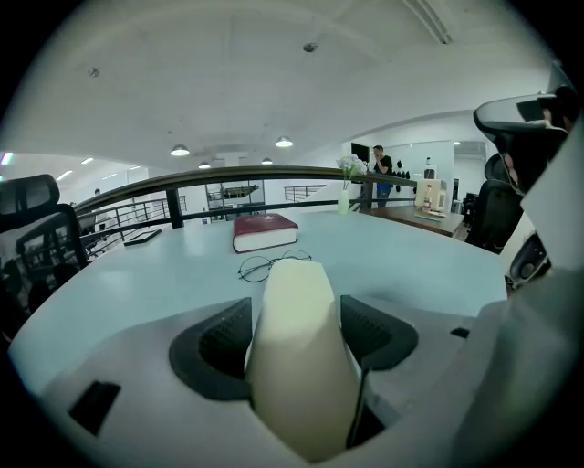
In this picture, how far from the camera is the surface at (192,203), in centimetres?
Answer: approximately 529.9 centimetres
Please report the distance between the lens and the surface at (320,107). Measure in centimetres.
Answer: approximately 304.6 centimetres
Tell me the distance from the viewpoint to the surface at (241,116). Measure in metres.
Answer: approximately 3.081 metres
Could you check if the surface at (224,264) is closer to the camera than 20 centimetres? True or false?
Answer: false
